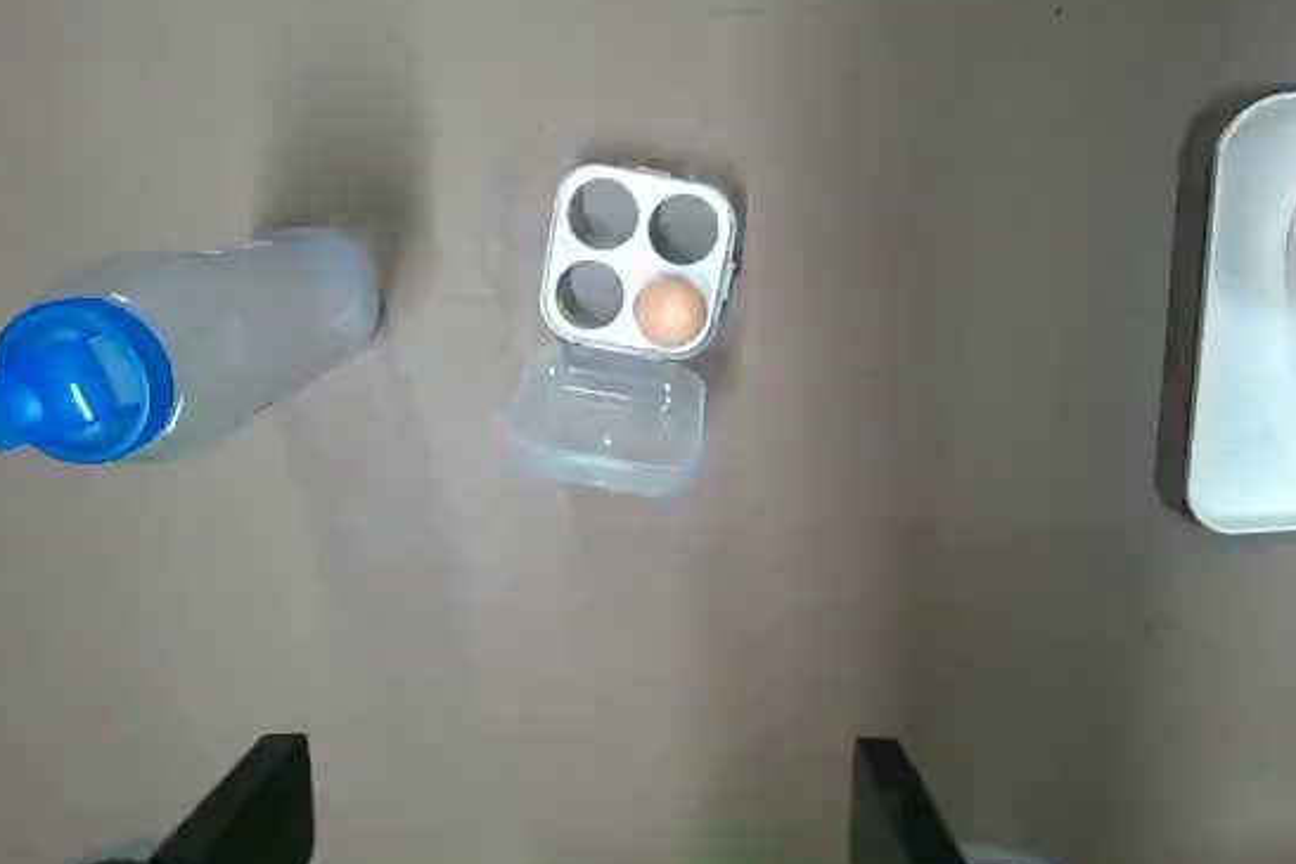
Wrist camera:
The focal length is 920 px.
Does the egg holder @ (610,405) have a width larger than 8 inches? Answer yes or no.
Answer:
no
Is the bottle nearer to the camera than the egg holder @ (610,405), or the other way round?
Answer:
the bottle
